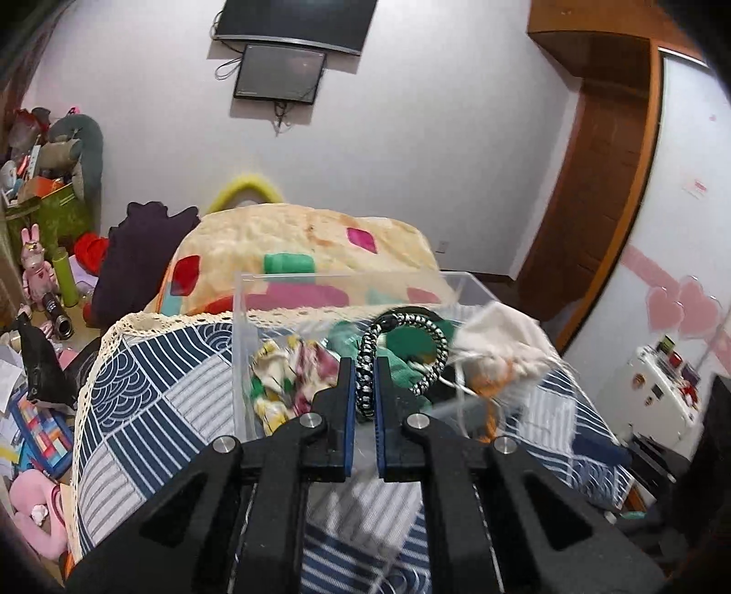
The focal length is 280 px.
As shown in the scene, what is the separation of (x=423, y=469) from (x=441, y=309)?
0.279m

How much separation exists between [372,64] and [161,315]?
1.479 metres

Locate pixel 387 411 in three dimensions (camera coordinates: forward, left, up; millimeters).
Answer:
(86, -7, -38)

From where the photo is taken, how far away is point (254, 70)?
887 millimetres

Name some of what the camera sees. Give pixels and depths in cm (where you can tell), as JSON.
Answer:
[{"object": "black-and-white braided ring", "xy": [402, 346]}, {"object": "floral cloth", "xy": [283, 369], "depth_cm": 16.9}, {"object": "clear plastic box", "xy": [242, 328]}, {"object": "cream patterned blanket", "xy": [300, 247], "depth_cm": 61.3}]

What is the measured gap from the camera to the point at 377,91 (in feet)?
3.868

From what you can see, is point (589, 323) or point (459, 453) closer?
point (459, 453)

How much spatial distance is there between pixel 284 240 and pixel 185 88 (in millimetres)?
1131

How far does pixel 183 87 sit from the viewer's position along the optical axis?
0.849 metres

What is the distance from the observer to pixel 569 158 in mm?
1592

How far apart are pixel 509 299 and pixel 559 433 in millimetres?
2112

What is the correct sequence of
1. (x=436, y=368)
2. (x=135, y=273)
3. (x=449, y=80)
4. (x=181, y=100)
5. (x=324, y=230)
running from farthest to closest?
(x=449, y=80)
(x=181, y=100)
(x=324, y=230)
(x=135, y=273)
(x=436, y=368)

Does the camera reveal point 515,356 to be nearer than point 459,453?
No

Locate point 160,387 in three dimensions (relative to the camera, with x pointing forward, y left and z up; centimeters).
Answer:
(19.0, 18.3, -8.2)

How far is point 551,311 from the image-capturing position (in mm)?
1836

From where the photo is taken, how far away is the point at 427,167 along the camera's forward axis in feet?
5.007

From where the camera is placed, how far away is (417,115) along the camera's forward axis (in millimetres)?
1314

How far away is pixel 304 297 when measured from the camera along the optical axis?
263mm
